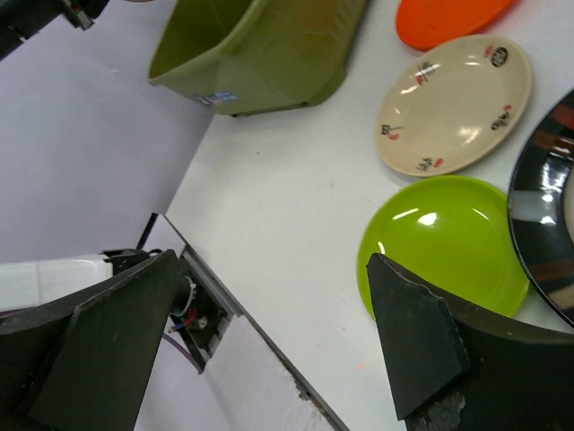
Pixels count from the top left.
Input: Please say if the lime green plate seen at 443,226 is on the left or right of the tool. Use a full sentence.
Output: With the gripper as reference, the lime green plate seen at 443,226 sits to the right.
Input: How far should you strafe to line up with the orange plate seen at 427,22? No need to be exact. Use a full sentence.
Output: Measured sideways from the fingers, the position of the orange plate seen at 427,22 is 0.16 m to the right.
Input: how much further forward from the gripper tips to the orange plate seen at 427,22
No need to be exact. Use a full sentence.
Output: The approach-axis offset between the TCP and the orange plate seen at 427,22 is 0.35 m.
